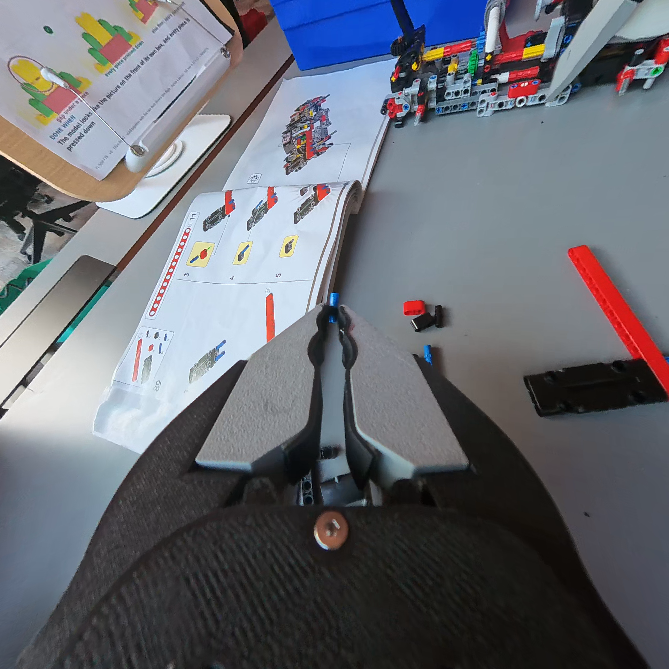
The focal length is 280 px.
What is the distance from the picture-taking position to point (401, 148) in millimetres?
292

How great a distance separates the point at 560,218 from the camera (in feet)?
0.674

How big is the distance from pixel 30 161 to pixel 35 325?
203 mm

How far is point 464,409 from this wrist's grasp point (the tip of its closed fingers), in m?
0.090

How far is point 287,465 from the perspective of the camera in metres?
0.069

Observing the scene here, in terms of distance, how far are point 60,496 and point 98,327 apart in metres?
0.171

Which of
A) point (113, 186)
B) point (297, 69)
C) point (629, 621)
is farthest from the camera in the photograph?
point (297, 69)

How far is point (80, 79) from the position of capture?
0.945 ft

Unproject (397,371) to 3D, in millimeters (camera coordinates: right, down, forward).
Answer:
(20, 12, 91)

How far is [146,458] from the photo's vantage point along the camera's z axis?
0.214 feet

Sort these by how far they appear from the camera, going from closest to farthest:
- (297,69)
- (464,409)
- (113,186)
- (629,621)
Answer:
(464,409) → (629,621) → (113,186) → (297,69)

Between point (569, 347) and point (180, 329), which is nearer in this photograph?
point (569, 347)

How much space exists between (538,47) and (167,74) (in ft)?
1.284

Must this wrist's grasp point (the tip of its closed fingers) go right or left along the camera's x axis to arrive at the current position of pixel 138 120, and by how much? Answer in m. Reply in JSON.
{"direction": "left", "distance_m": 0.219}

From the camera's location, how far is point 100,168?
0.294 meters

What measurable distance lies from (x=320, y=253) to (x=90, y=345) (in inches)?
11.01

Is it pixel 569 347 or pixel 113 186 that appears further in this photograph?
pixel 113 186

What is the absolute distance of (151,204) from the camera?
397 millimetres

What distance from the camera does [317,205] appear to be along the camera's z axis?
0.247 m

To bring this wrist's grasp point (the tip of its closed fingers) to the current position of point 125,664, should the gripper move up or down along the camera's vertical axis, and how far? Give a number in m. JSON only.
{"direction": "down", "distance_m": 0.058}

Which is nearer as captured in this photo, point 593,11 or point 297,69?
point 593,11

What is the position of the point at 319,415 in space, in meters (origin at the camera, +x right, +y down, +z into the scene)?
(-0.004, 0.023, 0.080)

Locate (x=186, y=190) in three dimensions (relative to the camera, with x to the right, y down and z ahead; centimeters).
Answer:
(-20.7, -20.2, 39.4)

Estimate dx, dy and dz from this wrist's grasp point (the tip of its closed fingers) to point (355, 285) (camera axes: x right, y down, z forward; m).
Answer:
(0.018, -0.026, 0.084)

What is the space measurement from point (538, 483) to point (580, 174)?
10.33 inches

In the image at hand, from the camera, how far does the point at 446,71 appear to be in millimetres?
280

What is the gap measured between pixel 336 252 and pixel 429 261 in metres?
0.074
